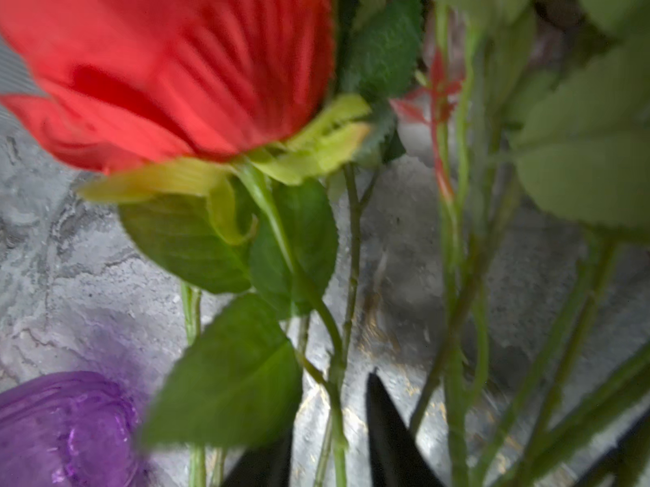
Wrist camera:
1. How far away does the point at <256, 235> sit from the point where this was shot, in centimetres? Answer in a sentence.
From where the picture was taken, the point at <256, 235> is about 8.7 centimetres away.
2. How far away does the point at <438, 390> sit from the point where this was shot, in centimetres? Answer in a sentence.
From where the picture was taken, the point at <438, 390> is about 12.2 centimetres away.
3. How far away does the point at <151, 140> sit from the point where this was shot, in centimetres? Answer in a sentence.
From where the picture was taken, the point at <151, 140> is about 6.3 centimetres away.
